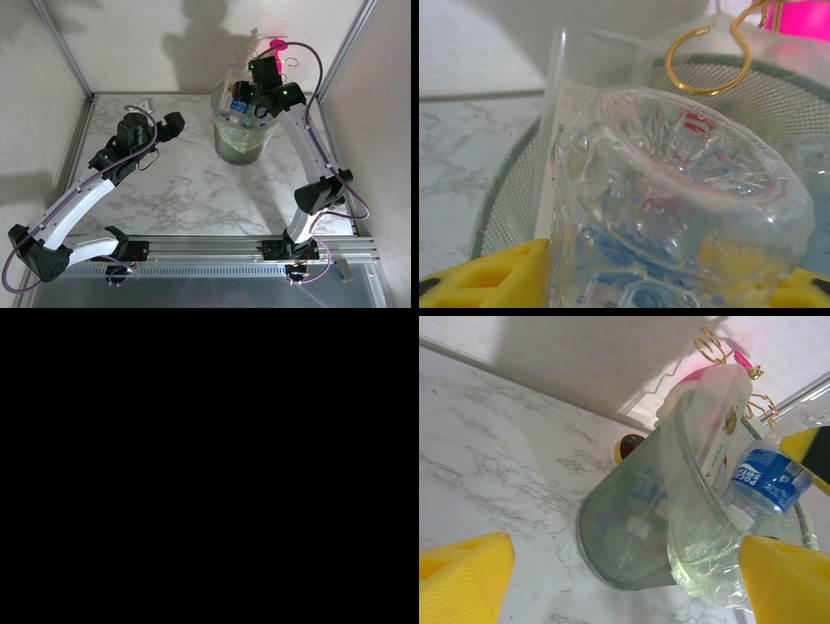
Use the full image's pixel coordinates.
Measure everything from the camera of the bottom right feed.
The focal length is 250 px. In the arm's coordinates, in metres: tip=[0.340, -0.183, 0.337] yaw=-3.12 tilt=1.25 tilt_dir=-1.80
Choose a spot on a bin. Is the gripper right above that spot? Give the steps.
Bin: at (631, 527)
Where the gripper would land: (465, 619)
Error right in the image ≈ 0.138 m
Error up in the image ≈ 0.108 m
Image right, in the arm's axes = (cos(yaw), sin(yaw)) = (cos(-3.12), sin(-3.12)) = (-1.000, -0.022)
Image up, in the arm's axes = (-sin(yaw), cos(yaw)) = (0.022, -1.000)
Move = error right × image right + error up × image up = 0.138 × (-1.000, -0.022) + 0.108 × (0.022, -1.000) = (-0.136, -0.111) m
Target = tip + move = (0.340, -0.183) + (-0.136, -0.111) = (0.204, -0.294) m
Length of the move = √((-0.136)² + (-0.111)²) = 0.176 m
Lined up (within 0.02 m)? 0.176 ≥ 0.02, so no
